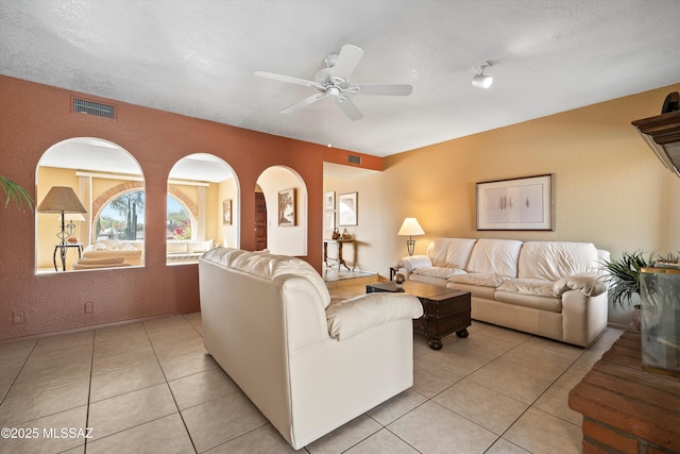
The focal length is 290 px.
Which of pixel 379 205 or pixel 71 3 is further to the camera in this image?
pixel 379 205

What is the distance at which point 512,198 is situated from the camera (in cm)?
421

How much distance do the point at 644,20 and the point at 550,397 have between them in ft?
9.08

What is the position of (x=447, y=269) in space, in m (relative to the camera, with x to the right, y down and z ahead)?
(1.56, 0.61, 4.18)

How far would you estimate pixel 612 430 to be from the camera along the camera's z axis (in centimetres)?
127

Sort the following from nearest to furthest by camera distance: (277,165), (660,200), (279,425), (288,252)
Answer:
(279,425) < (660,200) < (277,165) < (288,252)

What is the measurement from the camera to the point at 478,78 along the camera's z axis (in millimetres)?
2721

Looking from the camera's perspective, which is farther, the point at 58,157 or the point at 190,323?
the point at 58,157

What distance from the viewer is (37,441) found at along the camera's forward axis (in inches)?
61.2

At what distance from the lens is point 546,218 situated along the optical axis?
154 inches

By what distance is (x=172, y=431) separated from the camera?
5.37ft

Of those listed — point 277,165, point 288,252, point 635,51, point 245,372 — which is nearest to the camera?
point 245,372

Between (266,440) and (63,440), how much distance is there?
3.60 feet

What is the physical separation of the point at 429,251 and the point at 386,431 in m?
3.56

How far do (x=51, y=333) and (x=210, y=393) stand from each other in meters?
2.41

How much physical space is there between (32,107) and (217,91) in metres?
1.84

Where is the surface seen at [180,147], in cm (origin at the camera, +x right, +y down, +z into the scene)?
(-213, -106, 386)

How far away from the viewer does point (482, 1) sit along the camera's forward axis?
1.93 metres

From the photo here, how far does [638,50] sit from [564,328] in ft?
8.33

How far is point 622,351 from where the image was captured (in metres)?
1.73

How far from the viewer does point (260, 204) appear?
332 inches

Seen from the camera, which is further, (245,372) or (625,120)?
(625,120)

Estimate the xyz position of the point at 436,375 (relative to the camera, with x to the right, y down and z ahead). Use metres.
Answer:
(0.75, 1.17, 2.27)
